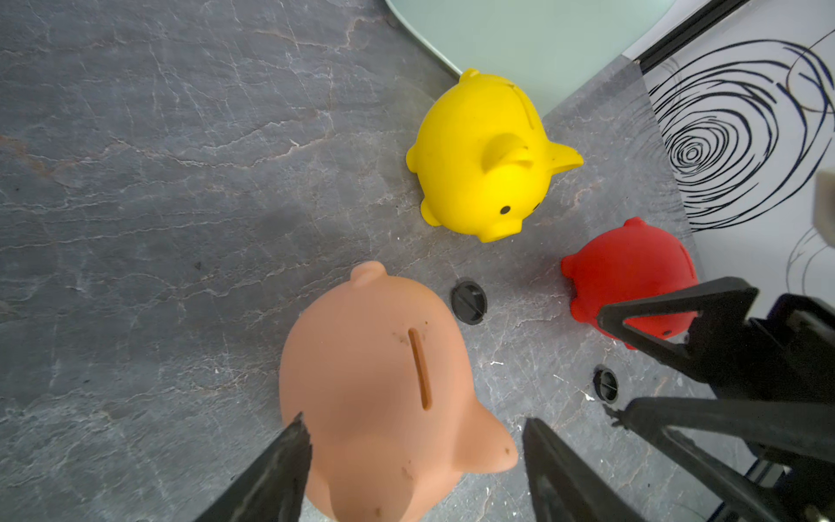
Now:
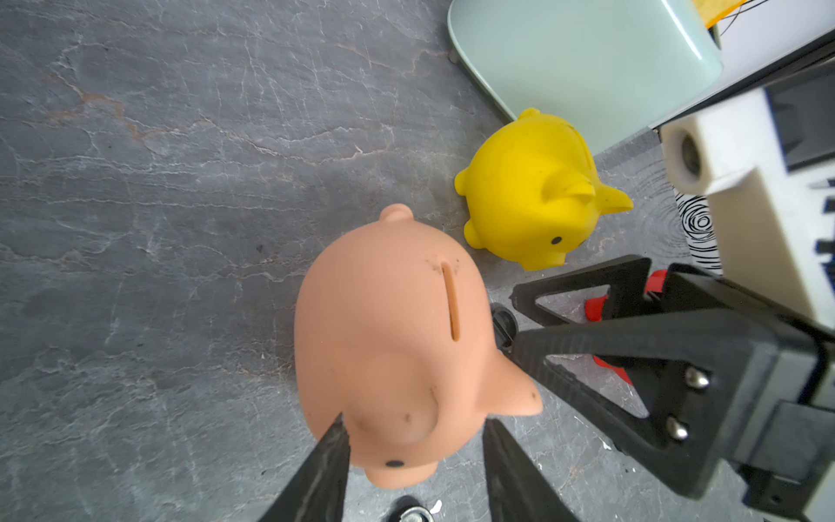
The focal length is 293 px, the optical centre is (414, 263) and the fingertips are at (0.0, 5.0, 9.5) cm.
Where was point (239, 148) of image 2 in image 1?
[160, 165]
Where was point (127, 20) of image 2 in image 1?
[11, 47]
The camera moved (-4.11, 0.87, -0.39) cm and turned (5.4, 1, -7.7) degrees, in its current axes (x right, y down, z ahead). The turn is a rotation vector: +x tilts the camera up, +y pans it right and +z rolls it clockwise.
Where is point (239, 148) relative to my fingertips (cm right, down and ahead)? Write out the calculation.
Match in image 1: (160, 165)
Lens distortion: small
Without the rotation = (160, 165) rotated by (-5.4, -1, 7.7) degrees = (173, 161)
Shift in x = 173 − 239 = -66 px
Pixels from centre = 173 − 414 = -241 px
Depth = (focal length × move right − pixels from centre × move ahead) ÷ shift = (293 × (-4.11) − (-241) × (-0.39)) ÷ (-66) = (-1204.23 − 93.99) ÷ (-66) = -1298.22 ÷ (-66) = 19.7 cm
Right of the camera ≈ -11.8 cm
Down from the camera ≈ -7.3 cm
From the fingertips = (right, down, depth) − fingertips = (-11.8, -7.3, 19.7) − (0.0, 5.0, 9.5) = (-11.8, -12.3, 10.2) cm
Is that point where the fingertips would close? no
